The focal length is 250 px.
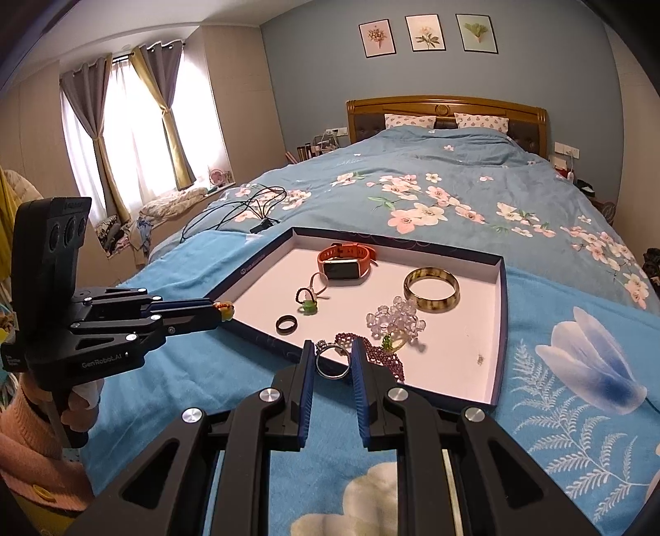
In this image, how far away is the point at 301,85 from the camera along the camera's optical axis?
2085 millimetres

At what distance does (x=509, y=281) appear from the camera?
0.243 m

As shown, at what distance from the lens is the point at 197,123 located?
194.9 centimetres

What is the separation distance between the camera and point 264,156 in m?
2.505

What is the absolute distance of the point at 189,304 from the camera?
16.8cm

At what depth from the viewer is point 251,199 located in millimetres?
1010

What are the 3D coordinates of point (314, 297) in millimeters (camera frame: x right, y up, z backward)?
(-18, -13, -267)

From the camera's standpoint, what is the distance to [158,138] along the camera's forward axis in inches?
68.64

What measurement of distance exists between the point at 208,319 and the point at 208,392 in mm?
87

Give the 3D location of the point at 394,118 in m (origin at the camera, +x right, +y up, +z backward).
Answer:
(0.530, 1.400, -1.734)

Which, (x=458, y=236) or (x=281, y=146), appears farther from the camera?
(x=281, y=146)

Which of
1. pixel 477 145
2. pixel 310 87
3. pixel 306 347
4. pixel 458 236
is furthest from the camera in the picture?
pixel 310 87

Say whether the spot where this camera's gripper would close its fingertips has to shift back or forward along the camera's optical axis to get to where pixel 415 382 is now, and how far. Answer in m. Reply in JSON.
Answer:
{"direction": "forward", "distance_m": 0.053}

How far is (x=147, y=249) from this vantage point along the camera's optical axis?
1.698m

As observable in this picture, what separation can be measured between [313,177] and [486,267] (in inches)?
39.33

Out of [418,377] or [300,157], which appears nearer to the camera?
[418,377]

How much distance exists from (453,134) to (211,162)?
233.4 cm

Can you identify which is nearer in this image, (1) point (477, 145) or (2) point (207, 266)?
(2) point (207, 266)

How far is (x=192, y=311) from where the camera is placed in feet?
0.515

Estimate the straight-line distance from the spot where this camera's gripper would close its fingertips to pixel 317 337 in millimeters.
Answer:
110

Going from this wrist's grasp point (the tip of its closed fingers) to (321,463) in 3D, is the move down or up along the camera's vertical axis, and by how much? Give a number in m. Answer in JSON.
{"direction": "down", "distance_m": 0.086}

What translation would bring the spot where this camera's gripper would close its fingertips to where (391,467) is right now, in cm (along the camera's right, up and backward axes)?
(3.8, -8.4, -0.3)

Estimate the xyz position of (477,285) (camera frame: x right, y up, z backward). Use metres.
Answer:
(0.165, 0.000, -0.254)

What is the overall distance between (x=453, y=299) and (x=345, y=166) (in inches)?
37.25

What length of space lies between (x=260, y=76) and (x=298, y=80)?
0.464 m

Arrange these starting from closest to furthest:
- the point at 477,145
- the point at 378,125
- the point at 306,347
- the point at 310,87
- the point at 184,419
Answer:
1. the point at 184,419
2. the point at 306,347
3. the point at 477,145
4. the point at 378,125
5. the point at 310,87

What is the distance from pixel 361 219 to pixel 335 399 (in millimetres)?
438
